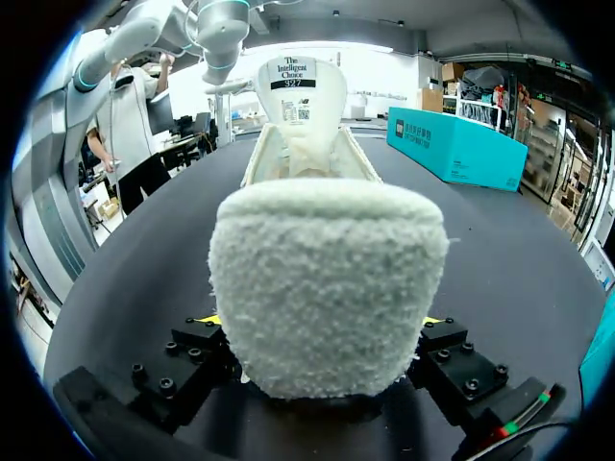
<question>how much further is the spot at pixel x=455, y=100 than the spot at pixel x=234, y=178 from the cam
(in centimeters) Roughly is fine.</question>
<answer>228 cm</answer>
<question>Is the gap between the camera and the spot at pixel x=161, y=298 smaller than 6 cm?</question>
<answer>no</answer>
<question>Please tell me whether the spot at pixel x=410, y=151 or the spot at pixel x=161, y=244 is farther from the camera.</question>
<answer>the spot at pixel x=410, y=151</answer>
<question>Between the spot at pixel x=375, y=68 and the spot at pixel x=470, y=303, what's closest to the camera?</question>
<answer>the spot at pixel x=470, y=303</answer>
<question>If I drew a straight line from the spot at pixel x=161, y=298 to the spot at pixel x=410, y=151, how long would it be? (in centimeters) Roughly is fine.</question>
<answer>59 cm</answer>
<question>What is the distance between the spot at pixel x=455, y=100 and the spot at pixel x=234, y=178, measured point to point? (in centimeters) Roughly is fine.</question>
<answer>447 cm</answer>
